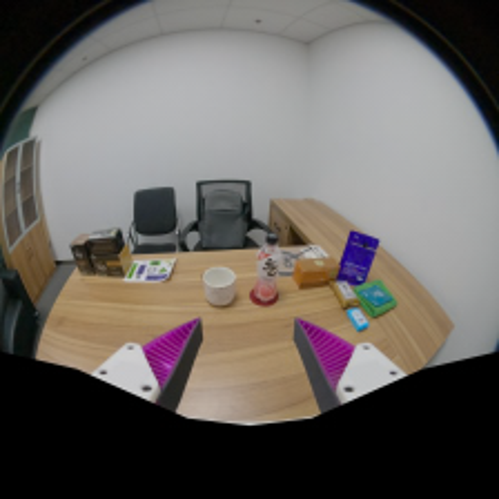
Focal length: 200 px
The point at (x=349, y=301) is 2.8 centimeters above the tabletop.
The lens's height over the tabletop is 42.8 centimeters.
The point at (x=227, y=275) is 6.5 centimeters above the tabletop.
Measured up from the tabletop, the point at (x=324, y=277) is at 4.0 centimeters.
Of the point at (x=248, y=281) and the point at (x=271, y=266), the point at (x=271, y=266) is higher.
